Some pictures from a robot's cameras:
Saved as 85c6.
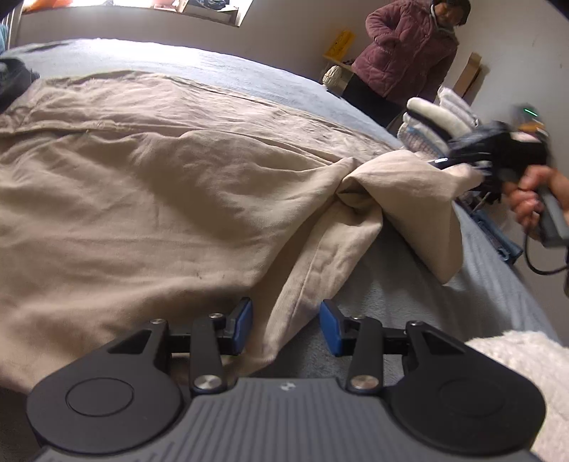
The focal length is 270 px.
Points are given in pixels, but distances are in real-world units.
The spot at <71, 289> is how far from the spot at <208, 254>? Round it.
About 4 inches.
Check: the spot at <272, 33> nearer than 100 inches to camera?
yes
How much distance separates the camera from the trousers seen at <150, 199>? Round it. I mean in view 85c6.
About 7 inches from the camera.
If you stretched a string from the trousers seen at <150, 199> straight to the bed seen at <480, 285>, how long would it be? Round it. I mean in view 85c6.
Close to 19 inches.
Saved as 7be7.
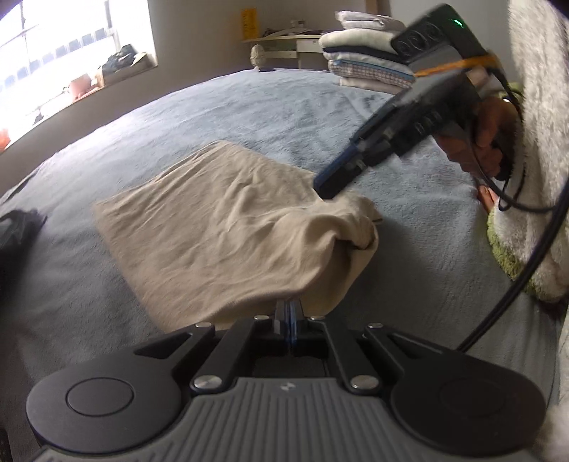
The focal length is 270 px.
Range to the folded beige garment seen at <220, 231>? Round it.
Around 10 inches.
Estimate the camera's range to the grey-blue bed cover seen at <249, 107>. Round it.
The camera is 23 inches from the grey-blue bed cover seen at <249, 107>.
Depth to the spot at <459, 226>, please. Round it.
Somewhere near 10 inches.
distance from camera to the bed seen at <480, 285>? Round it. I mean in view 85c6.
Looks like 14 inches.
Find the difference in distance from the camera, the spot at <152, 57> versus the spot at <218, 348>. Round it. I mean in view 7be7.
Something like 48 inches.
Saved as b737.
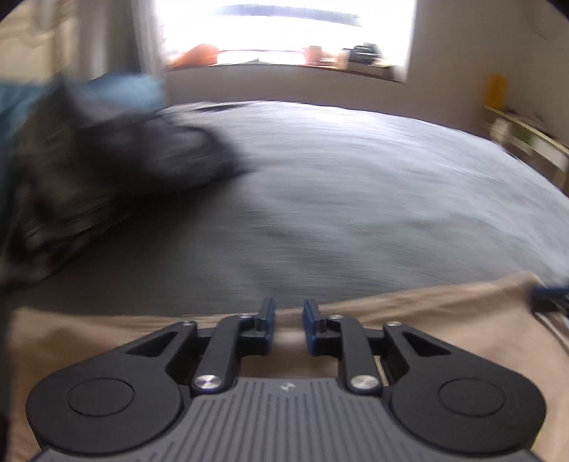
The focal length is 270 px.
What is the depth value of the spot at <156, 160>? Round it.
The spot at <156, 160> sits about 7 inches away.
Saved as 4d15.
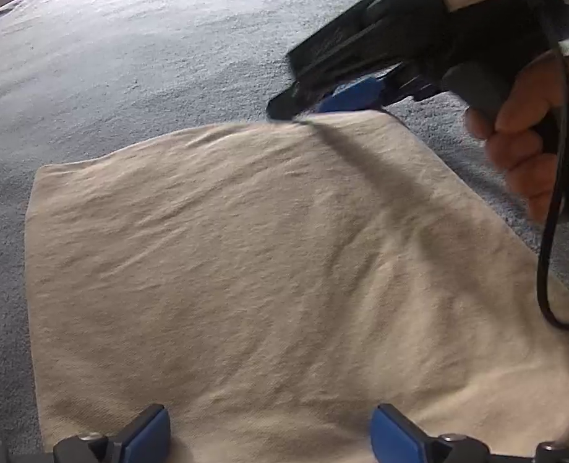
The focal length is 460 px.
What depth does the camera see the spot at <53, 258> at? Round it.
That's 8 inches.
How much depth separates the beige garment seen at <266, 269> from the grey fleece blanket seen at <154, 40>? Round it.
Something like 10 inches.
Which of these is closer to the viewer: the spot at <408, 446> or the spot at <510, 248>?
The spot at <408, 446> sits closer.
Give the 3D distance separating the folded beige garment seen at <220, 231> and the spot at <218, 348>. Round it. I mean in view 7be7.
My estimate is 7 inches.
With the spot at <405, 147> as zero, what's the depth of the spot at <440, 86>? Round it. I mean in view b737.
33 inches.
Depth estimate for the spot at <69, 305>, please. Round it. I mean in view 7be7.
8 inches.
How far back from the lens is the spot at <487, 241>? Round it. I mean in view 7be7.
Around 9 inches.
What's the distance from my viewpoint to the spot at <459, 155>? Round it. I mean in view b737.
It's roughly 21 inches from the lens.
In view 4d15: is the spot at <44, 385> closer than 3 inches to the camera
no
